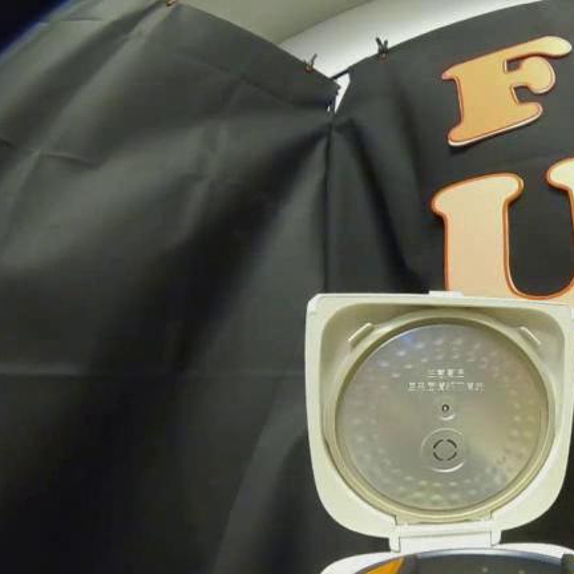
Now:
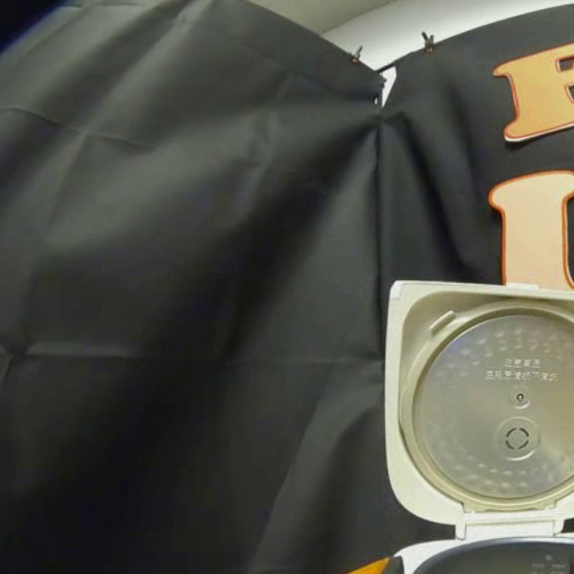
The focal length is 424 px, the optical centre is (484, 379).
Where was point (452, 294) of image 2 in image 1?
[370, 305]
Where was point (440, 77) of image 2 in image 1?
[391, 83]
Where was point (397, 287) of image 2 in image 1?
[315, 301]
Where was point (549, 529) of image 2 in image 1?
[486, 540]
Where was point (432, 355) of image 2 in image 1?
[352, 368]
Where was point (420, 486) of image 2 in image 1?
[350, 500]
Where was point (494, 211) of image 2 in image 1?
[437, 217]
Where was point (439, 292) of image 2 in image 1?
[356, 304]
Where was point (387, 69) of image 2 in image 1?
[341, 76]
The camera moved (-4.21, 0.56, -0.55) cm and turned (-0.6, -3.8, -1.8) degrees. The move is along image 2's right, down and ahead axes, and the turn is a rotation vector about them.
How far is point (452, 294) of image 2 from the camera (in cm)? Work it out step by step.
Match in image 1: (370, 305)
Lens distortion: too large to triangulate
Depth by eye: about 33.5 cm
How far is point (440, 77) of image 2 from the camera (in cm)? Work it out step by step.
Match in image 1: (391, 83)
Lens distortion: too large to triangulate
Depth by eye: about 77.9 cm
